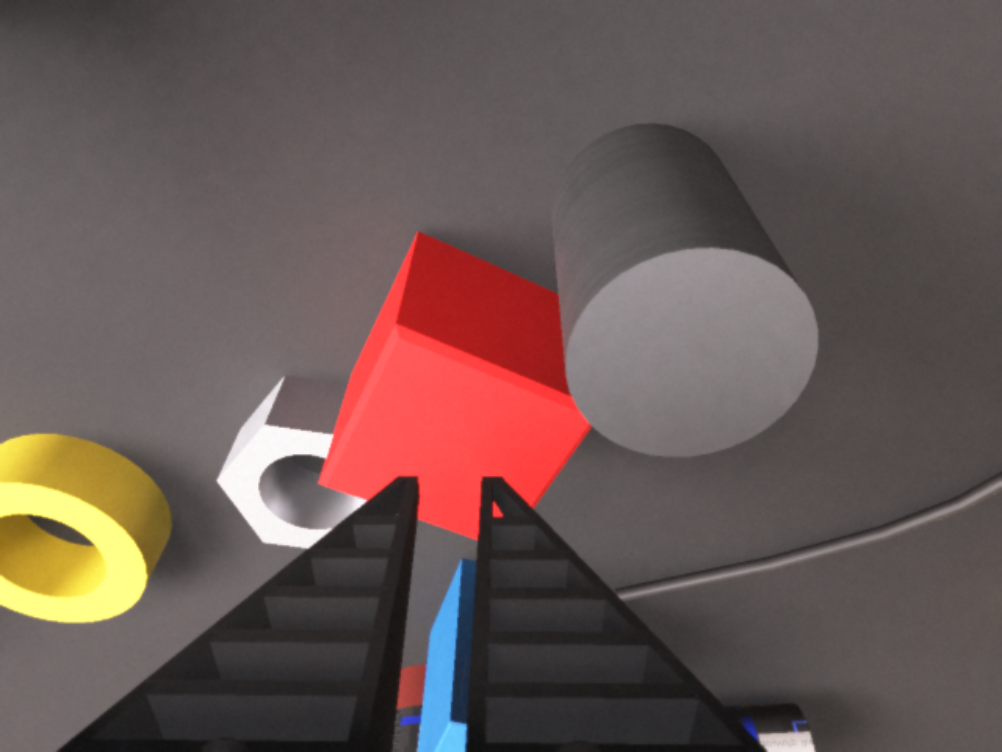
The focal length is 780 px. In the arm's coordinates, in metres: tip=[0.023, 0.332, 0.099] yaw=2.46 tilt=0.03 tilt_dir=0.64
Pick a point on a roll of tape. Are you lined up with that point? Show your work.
Roll of tape: pixel (83, 502)
Spot straight below the gripper: (455, 435)
Error right in the picture ≈ -0.095 m
Error up in the picture ≈ -0.041 m
Picture right, in the arm's axes = (cos(yaw), sin(yaw)) = (cos(2.46), sin(2.46)) = (-0.777, 0.630)
Picture up, in the arm's axes = (-sin(yaw), cos(yaw)) = (-0.630, -0.777)
Move = error right * picture right + error up * picture up = -0.095 * (-0.777, 0.630) + (-0.041) * (-0.630, -0.777) = (0.100, -0.028) m
Target = tip + move = (0.023, 0.332) + (0.100, -0.028) = (0.123, 0.304) m
Distance to move = sqrt(0.100^2 + (-0.028)^2) = 0.104 m
Lined up (within 0.02 m)? 0.104 >= 0.02, so no
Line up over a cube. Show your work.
Cube: pixel (457, 389)
Spot straight below the gripper: (455, 435)
Error right in the picture ≈ 0.000 m
Error up in the picture ≈ 0.011 m
Picture right, in the arm's axes = (cos(yaw), sin(yaw)) = (cos(2.46), sin(2.46)) = (-0.777, 0.630)
Picture up, in the arm's axes = (-sin(yaw), cos(yaw)) = (-0.630, -0.777)
Move = error right * picture right + error up * picture up = 0.000 * (-0.777, 0.630) + 0.011 * (-0.630, -0.777) = (-0.007, -0.009) m
Target = tip + move = (0.023, 0.332) + (-0.007, -0.009) = (0.016, 0.323) m
Distance to move = sqrt((-0.007)^2 + (-0.009)^2) = 0.011 m
Lined up before the move (within 0.02 m)? 0.011 < 0.02, so yes
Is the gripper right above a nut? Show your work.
Nut: pixel (285, 483)
Spot straight below the gripper: (455, 435)
Error right in the picture ≈ -0.048 m
Error up in the picture ≈ -0.044 m
Picture right, in the arm's axes = (cos(yaw), sin(yaw)) = (cos(2.46), sin(2.46)) = (-0.777, 0.630)
Picture up, in the arm's axes = (-sin(yaw), cos(yaw)) = (-0.630, -0.777)
Move = error right * picture right + error up * picture up = -0.048 * (-0.777, 0.630) + (-0.044) * (-0.630, -0.777) = (0.065, 0.004) m
Target = tip + move = (0.023, 0.332) + (0.065, 0.004) = (0.088, 0.336) m
Distance to move = sqrt(0.065^2 + 0.004^2) = 0.065 m
Lined up (within 0.02 m)? 0.065 >= 0.02, so no
